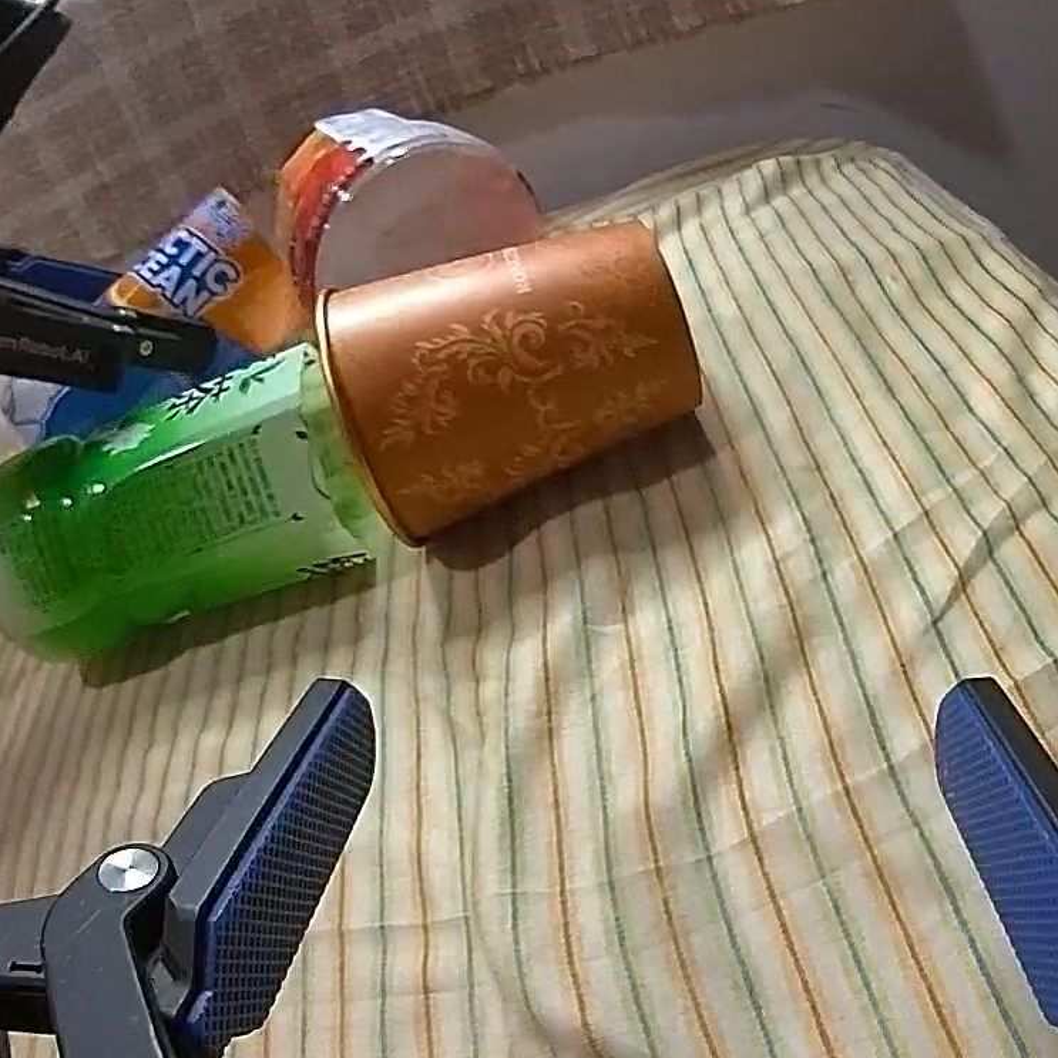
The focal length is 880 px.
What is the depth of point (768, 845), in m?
0.143
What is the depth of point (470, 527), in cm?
23.1
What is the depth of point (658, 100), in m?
0.377
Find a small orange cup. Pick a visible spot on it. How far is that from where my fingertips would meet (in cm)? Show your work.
Where the fingertips would meet: pixel (664, 696), depth ≈ 12.9 cm
Small orange cup: pixel (486, 373), depth ≈ 19.5 cm
Forward = object depth − fingertip depth = 19.5 − 12.9 = 6.6 cm
Right of the fingertips ≈ -4.0 cm
Down from the fingertips ≈ -5.5 cm
Straight-line distance = √(forward² + right² + down²) = √(6.6² + (-4.0)² + (-5.5)²) = 9.5 cm
